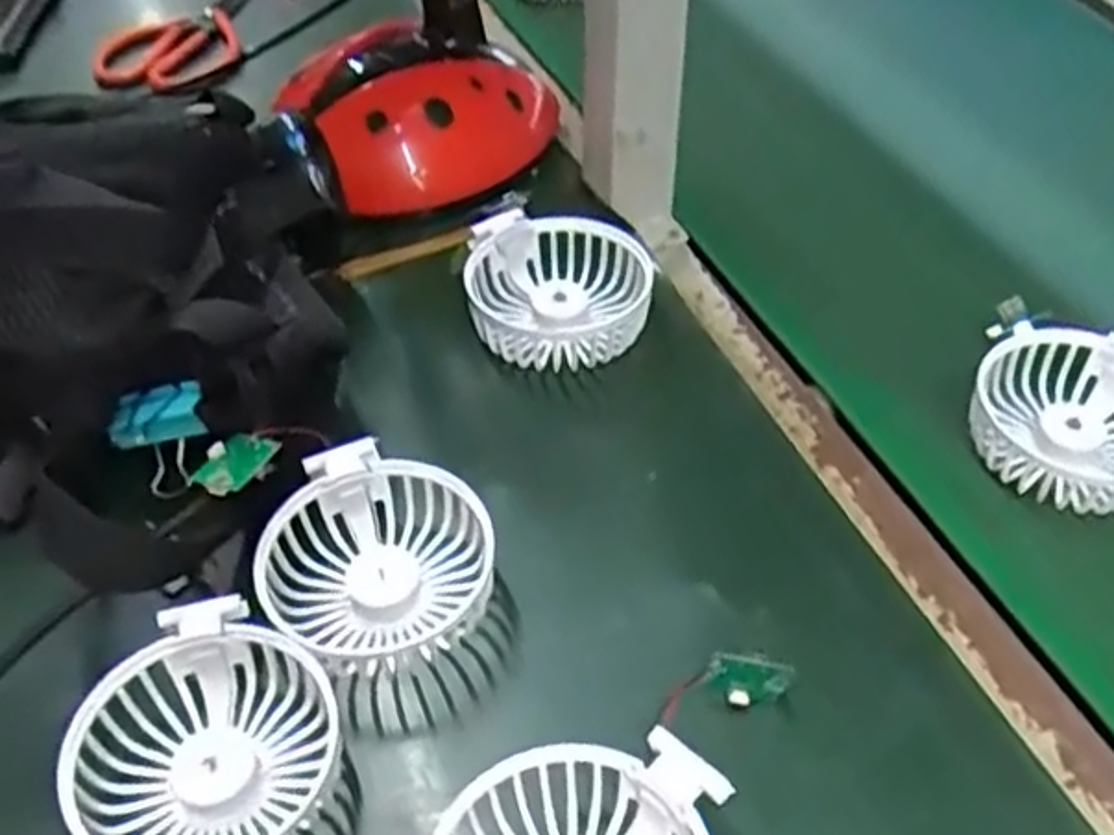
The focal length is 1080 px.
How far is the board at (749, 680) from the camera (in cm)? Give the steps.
Edge pixels: (704, 678), (792, 682)
Physical span ≈ 3.1 cm
Apparent span = √((792 - 704)² + (682 - 678)²) = 88 px
Depth = focal length × physical span / apparent span = 1080 × 3.1 / 88 = 38.0 cm
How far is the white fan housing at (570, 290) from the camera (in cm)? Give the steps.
Edge pixels: (461, 274), (656, 274)
Physical span ≈ 9.6 cm
Apparent span = 656 - 461 = 195 px
Depth = focal length × physical span / apparent span = 1080 × 9.6 / 195 = 53.2 cm
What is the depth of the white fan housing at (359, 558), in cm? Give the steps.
Edge pixels: (253, 558), (494, 556)
Physical span ≈ 9.5 cm
Apparent span = √((494 - 253)² + (558 - 556)²) = 241 px
Depth = focal length × physical span / apparent span = 1080 × 9.5 / 241 = 42.6 cm
